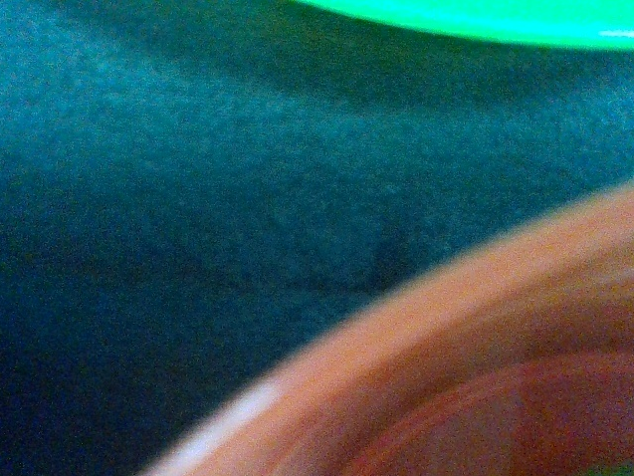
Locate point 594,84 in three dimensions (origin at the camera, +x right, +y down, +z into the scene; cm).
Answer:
(3.2, -1.8, 7.0)

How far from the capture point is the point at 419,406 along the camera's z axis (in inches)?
2.68

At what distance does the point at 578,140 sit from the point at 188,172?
0.148 feet

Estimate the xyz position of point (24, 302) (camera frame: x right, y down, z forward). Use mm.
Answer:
(-34, 8, 71)

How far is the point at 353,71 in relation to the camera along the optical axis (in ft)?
0.230

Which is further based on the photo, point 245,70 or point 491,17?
point 245,70

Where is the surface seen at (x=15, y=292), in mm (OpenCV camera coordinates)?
(-35, 6, 71)

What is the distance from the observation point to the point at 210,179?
7.1 cm

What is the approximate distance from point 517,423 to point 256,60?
0.168 feet

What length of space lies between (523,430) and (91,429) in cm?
5.0

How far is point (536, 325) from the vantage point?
64 millimetres

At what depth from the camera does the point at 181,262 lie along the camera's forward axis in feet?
0.233

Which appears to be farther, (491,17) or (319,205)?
(319,205)

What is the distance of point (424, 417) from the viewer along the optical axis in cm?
6.9

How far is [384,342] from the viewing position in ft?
0.074

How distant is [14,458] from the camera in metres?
0.072

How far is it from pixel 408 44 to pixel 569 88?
0.75 inches

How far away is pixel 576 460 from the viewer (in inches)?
2.73

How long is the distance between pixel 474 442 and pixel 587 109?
40mm

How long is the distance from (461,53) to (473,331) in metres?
0.032
